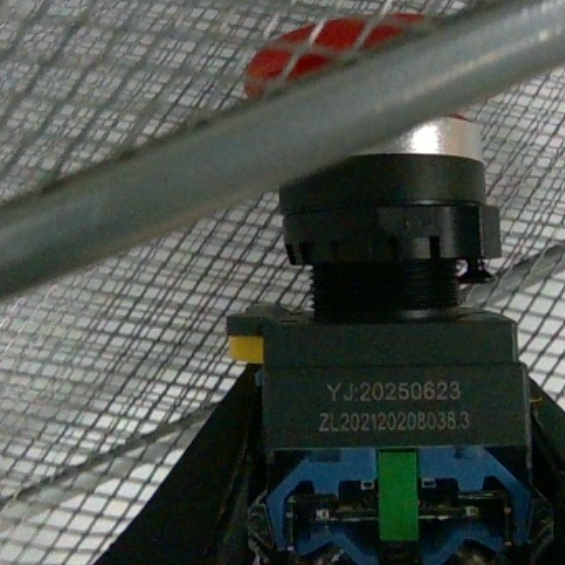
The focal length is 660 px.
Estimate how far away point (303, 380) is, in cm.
7.7
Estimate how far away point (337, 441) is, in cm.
7.5
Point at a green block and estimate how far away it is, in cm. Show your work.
Position in the image: (397, 466)
Endpoints: (396, 449), (399, 540)
Size in the image = sqrt((399 - 396)^2 + (540 - 449)^2) = 91 px
Real size: about 1.0 cm
Distance from the camera = focal length * real size / size in the image = 660 * 1.0 / 91 = 7.3 cm
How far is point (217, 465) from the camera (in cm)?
7.5
